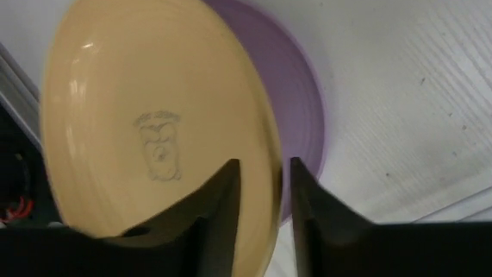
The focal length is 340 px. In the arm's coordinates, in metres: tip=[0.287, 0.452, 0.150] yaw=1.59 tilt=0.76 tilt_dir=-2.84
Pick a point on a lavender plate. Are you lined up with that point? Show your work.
Lavender plate: pixel (297, 102)
Where the gripper would land if lowered vertically: (274, 156)
Offset right in the picture ≈ -0.008 m, ignoring height (the point only appears right of the landing spot because of the viewpoint)
Offset up in the picture ≈ 0.017 m
Picture right, in the arm's axes = (cos(yaw), sin(yaw)) = (cos(1.59), sin(1.59)) = (-0.019, 1.000)
Picture up, in the arm's axes = (-sin(yaw), cos(yaw)) = (-1.000, -0.019)
Move = offset right × picture right + offset up × picture up = -0.008 × (-0.019, 1.000) + 0.017 × (-1.000, -0.019) = (-0.017, -0.008) m
New position = tip + move = (0.287, 0.452) + (-0.017, -0.008) = (0.270, 0.444) m
Distance to move = √((-0.017)² + (-0.008)²) = 0.019 m
Lined up (within 0.02 m)? 0.019 < 0.02, so yes
